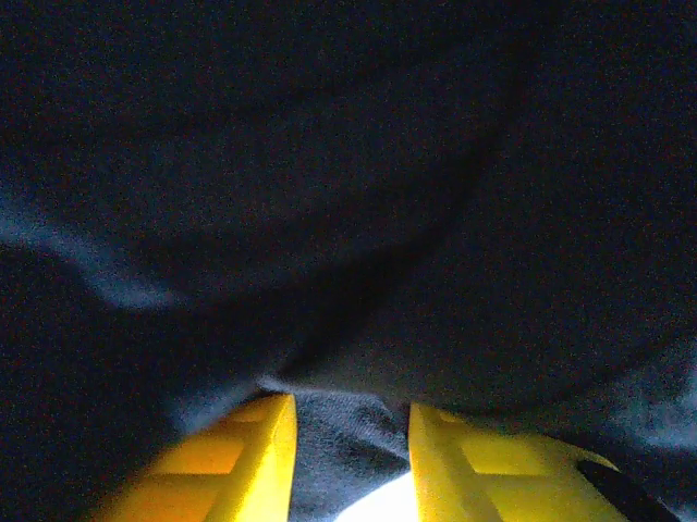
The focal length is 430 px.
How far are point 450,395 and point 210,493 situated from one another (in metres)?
0.039

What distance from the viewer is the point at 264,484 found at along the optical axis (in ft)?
0.200

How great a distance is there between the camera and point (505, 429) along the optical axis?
0.070m

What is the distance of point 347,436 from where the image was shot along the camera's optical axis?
0.350ft

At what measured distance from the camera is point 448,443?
71mm

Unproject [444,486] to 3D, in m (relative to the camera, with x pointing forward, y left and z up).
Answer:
(0.062, -0.014, -0.033)

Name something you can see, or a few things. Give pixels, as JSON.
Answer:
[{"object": "dark navy t-shirt", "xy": [327, 163]}]

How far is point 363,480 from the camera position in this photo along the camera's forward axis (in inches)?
4.38

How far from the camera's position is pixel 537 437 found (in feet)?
0.232

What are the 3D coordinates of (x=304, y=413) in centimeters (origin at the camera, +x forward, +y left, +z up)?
(10.1, 1.0, -3.6)

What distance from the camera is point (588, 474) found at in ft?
0.200

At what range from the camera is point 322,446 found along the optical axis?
0.107 m
